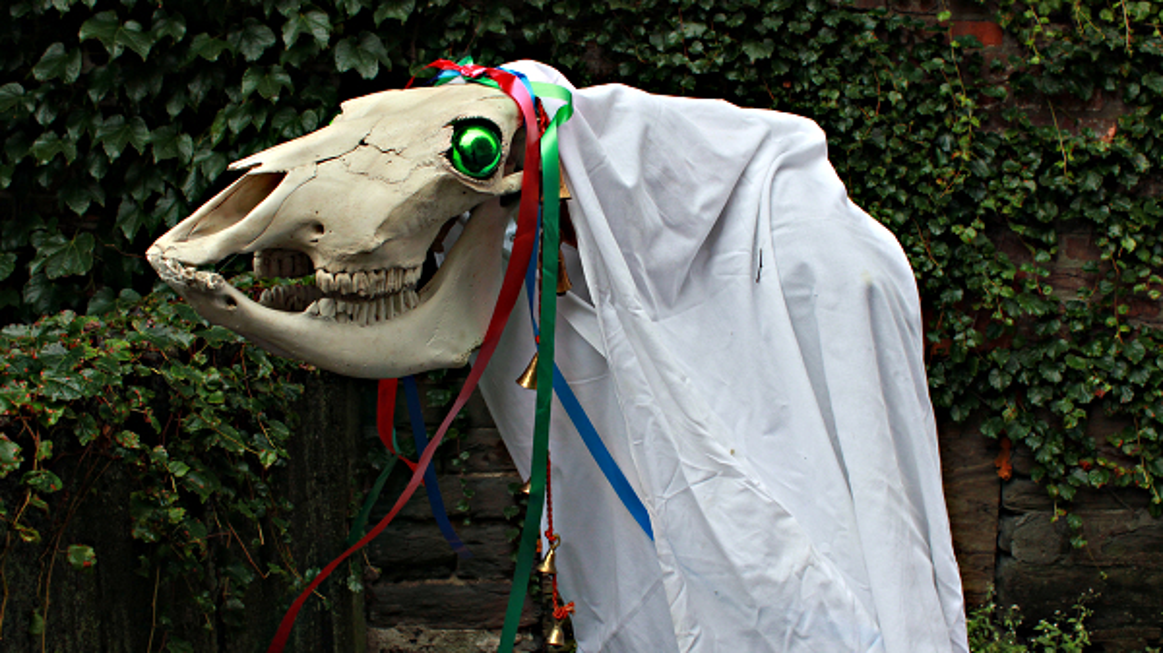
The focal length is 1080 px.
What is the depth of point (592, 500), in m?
1.51
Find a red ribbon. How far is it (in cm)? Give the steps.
Position in the image: (388, 417)
Edge pixels: (382, 378), (408, 467)
Span in pixels = √((408 − 382)² + (467 − 378)²) = 93 px
True span ≈ 13.6 cm
Depth = focal length × true span / span in pixels = 1080 × 13.6 / 93 = 157.9 cm
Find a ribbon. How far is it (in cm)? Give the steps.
Position in the image: (431, 469)
Edge pixels: (406, 376), (458, 555)
Span in pixels = √((458 − 406)² + (555 − 376)²) = 186 px
True span ≈ 27.9 cm
Depth = focal length × true span / span in pixels = 1080 × 27.9 / 186 = 162.0 cm
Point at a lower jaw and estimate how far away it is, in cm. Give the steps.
Position in the image: (392, 338)
Edge pixels: (202, 314), (497, 291)
Span in pixels = √((497 − 202)² + (314 − 291)²) = 296 px
True span ≈ 36.0 cm
Depth = focal length × true span / span in pixels = 1080 × 36.0 / 296 = 131.4 cm
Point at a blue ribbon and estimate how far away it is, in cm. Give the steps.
Position in the image: (584, 419)
Edge pixels: (537, 217), (646, 535)
Span in pixels = √((646 − 537)² + (535 − 217)²) = 336 px
True span ≈ 44.5 cm
Depth = focal length × true span / span in pixels = 1080 × 44.5 / 336 = 143.0 cm
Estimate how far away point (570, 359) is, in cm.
145.5
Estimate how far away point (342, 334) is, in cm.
125.5
